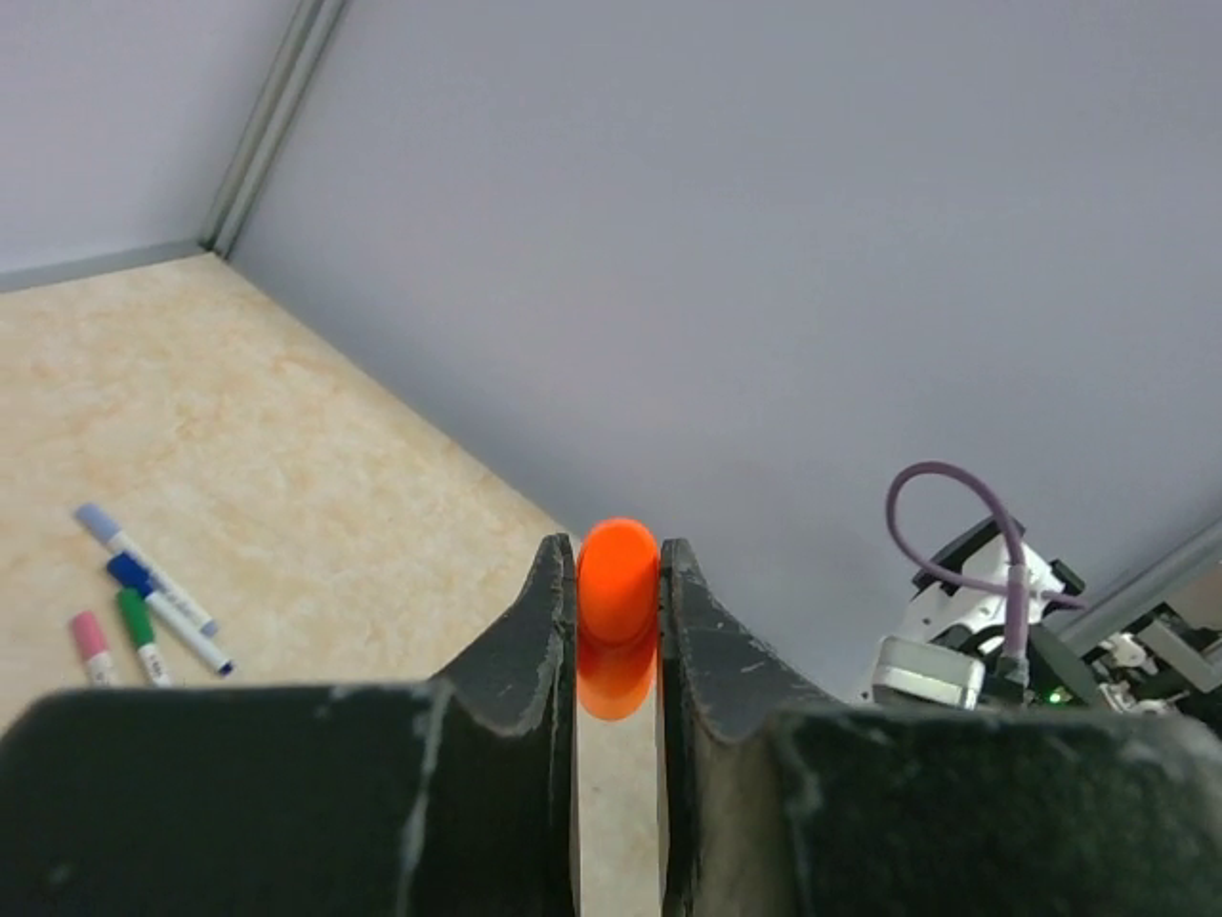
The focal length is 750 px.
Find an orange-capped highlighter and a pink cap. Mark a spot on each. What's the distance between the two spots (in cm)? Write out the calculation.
Orange-capped highlighter: pixel (617, 562), depth ≈ 12.9 cm
Pink cap: pixel (86, 631), depth ≈ 43.8 cm
Difference in the image plane ≈ 32.8 cm
Depth difference = 43.8 - 12.9 = 30.9 cm
Straight-line distance = √(difference in the image plane² + depth difference²) = √(32.8² + 30.9²) = 45.1 cm
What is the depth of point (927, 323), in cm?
73.5
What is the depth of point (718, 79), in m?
0.689
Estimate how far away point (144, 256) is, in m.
0.735
